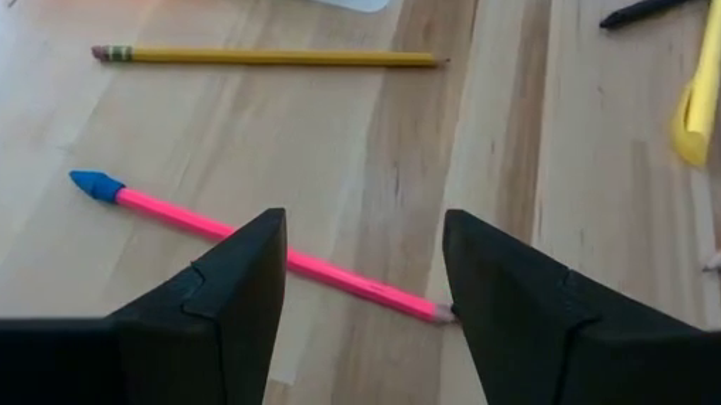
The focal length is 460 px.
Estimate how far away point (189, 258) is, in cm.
19.9
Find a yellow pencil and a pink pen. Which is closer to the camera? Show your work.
Yellow pencil: at (108, 53), depth ≈ 24.0 cm
Pink pen: at (105, 190), depth ≈ 20.2 cm
Compare the depths: 20.2 < 24.0
Closer to the camera: pink pen
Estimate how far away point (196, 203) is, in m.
0.21
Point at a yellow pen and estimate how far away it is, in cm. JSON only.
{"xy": [693, 119], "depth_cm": 23.9}
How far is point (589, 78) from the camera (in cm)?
25.6
